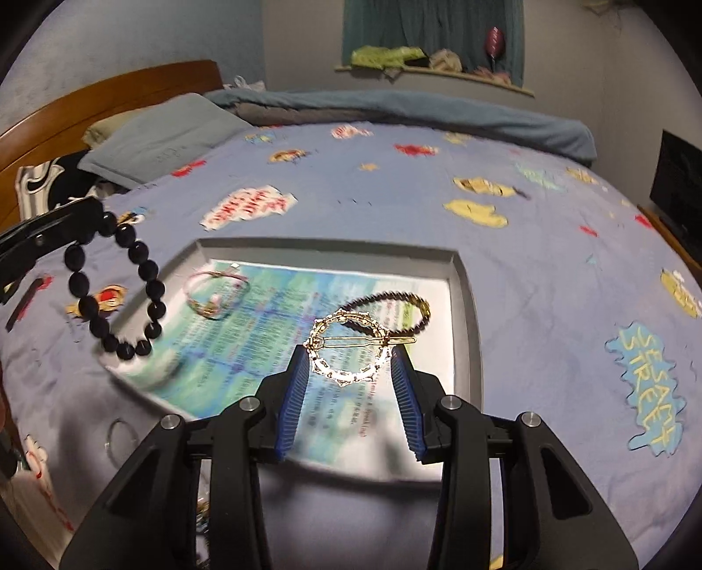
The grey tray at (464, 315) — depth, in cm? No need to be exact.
18 cm
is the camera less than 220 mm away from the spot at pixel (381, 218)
No
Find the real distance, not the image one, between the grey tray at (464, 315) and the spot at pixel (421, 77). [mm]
2230 mm
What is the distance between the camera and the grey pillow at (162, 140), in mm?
674 mm
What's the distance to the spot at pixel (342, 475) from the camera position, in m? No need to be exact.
0.11 m
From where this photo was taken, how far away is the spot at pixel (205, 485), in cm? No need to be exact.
10 cm
